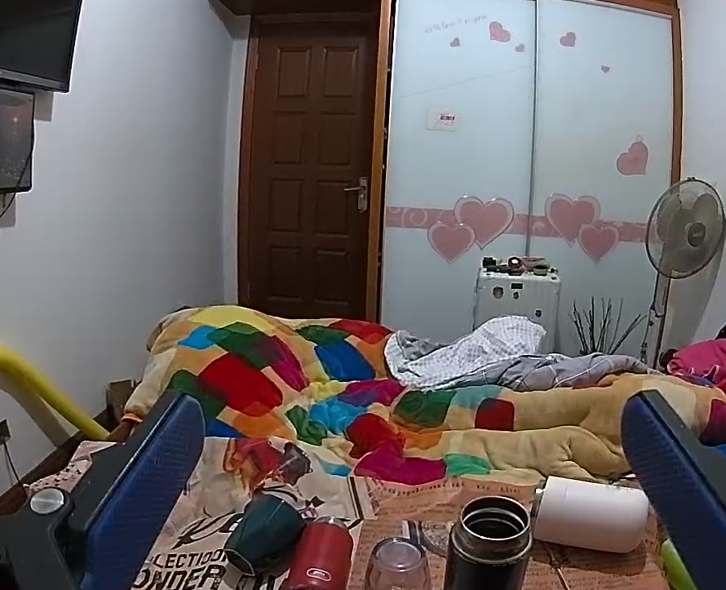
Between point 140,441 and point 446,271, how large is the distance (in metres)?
2.364

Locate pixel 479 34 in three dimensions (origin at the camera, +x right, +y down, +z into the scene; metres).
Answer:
(0.546, -1.256, 2.146)

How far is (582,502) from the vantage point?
1.658ft

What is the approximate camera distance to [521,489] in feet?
2.532

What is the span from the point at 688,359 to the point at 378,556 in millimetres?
1428

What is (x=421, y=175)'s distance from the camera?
2.340 m

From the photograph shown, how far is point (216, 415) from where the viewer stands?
91.7 cm

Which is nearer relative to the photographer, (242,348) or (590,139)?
(242,348)

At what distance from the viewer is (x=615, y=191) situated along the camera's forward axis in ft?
7.278

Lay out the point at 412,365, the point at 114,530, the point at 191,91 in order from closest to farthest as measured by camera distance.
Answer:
the point at 114,530, the point at 412,365, the point at 191,91

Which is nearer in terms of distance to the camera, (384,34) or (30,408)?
(30,408)

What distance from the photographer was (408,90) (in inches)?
88.79

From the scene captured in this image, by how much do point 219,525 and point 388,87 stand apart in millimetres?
2113

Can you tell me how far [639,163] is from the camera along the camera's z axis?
7.127 ft

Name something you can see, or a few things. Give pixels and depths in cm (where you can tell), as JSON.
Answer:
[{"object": "clear glass", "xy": [396, 580]}, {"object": "red cup", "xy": [315, 564], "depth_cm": 46.0}, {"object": "white cup", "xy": [592, 515], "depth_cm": 49.3}, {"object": "dark green cup", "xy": [263, 531], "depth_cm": 50.8}, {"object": "black flask", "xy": [482, 588], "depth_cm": 31.5}, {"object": "colourful quilt", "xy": [413, 397], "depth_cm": 111.1}]

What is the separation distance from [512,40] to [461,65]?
293mm

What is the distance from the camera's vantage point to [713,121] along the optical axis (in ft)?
5.833

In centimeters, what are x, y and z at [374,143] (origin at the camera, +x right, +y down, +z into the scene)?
(5.0, -71.8, 230.7)
